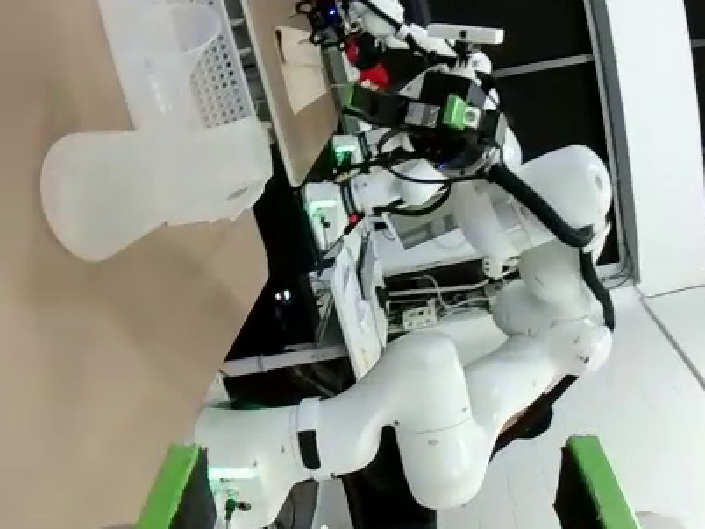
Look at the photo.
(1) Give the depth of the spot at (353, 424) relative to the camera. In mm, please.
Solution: 831 mm
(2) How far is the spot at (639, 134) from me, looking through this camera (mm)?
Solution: 4186 mm
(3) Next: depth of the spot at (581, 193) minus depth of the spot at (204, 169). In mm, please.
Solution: 249 mm
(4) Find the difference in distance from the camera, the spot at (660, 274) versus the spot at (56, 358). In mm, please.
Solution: 4155 mm
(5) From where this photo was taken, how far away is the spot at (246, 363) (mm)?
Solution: 2172 mm
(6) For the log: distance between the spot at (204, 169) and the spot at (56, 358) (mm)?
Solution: 172 mm
